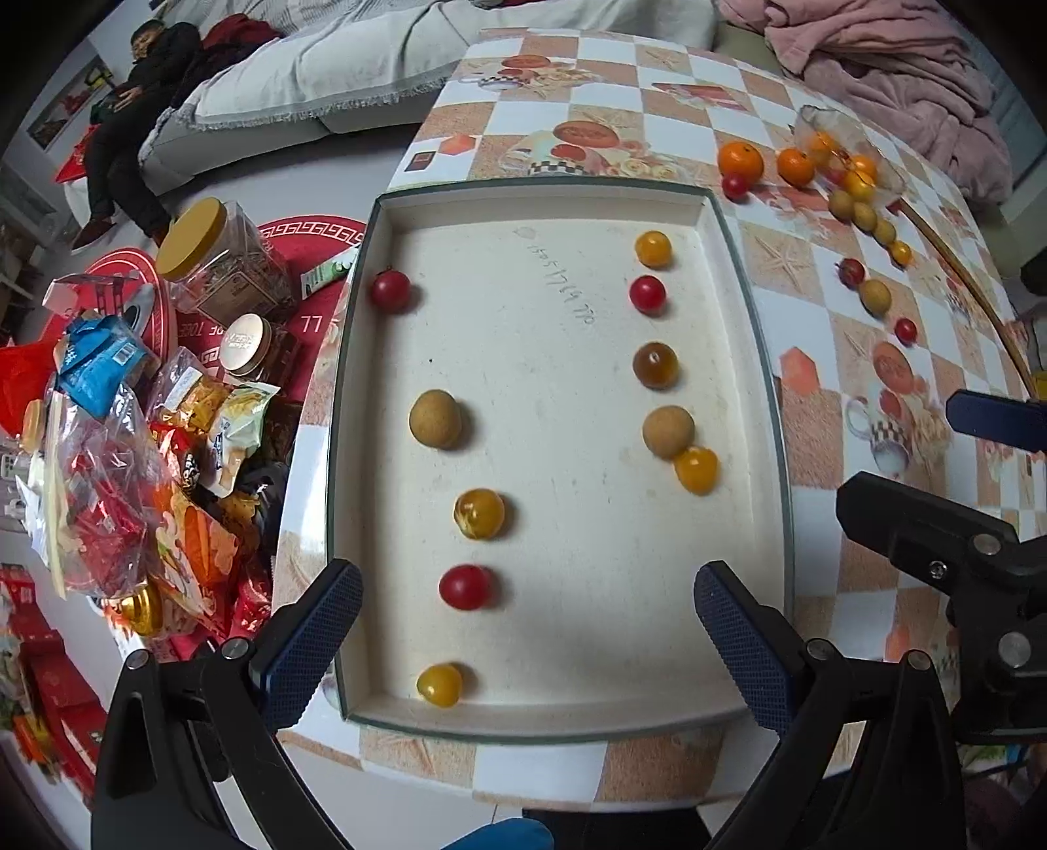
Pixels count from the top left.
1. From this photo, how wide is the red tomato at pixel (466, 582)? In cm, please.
about 2.4 centimeters
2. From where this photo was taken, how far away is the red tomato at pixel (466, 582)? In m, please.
about 0.166 meters
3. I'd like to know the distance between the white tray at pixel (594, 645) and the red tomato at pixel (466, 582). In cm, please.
about 6.9 centimeters
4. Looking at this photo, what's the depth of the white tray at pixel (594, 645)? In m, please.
about 0.175 meters
